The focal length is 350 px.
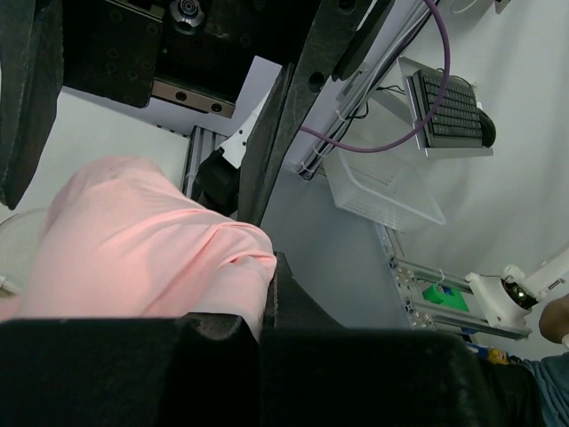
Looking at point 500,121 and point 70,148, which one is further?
point 500,121

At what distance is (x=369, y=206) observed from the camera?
0.886 metres

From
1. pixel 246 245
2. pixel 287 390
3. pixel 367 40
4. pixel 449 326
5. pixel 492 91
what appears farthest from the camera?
pixel 492 91

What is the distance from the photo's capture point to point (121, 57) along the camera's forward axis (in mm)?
161

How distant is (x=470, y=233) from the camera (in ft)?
4.718

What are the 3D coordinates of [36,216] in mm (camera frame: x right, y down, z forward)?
(-351, 1, 489)

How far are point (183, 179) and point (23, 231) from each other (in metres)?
0.293

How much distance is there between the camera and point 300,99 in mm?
151

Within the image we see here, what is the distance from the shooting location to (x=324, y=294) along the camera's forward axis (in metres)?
0.680

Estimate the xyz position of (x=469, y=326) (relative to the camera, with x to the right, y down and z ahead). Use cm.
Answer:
(45.0, 26.6, 83.2)

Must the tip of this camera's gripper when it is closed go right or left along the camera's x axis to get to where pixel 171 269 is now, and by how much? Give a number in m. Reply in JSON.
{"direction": "left", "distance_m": 0.030}

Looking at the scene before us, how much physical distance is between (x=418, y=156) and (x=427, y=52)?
0.376 metres

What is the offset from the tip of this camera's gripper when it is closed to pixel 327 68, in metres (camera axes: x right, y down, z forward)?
(0.025, -0.081, 0.000)

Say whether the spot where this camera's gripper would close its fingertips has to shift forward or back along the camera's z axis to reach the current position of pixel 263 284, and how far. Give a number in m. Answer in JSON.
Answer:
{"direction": "back", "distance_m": 0.046}

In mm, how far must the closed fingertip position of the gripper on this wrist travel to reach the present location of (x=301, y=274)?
547

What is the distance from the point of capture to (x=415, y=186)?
106.1cm

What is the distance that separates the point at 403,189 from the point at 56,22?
3.425 ft

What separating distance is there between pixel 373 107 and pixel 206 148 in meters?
0.452

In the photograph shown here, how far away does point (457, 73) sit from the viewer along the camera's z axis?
0.883 meters

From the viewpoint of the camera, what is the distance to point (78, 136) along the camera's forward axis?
629mm

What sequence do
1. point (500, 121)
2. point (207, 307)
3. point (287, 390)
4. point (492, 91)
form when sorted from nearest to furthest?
point (287, 390), point (207, 307), point (492, 91), point (500, 121)

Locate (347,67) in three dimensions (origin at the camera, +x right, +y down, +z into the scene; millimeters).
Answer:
(30, -71, 165)

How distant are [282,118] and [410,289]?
764 mm

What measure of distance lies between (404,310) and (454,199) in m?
0.677

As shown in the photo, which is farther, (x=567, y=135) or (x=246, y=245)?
(x=567, y=135)

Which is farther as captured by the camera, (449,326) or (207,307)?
(449,326)

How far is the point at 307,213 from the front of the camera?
2.722 feet
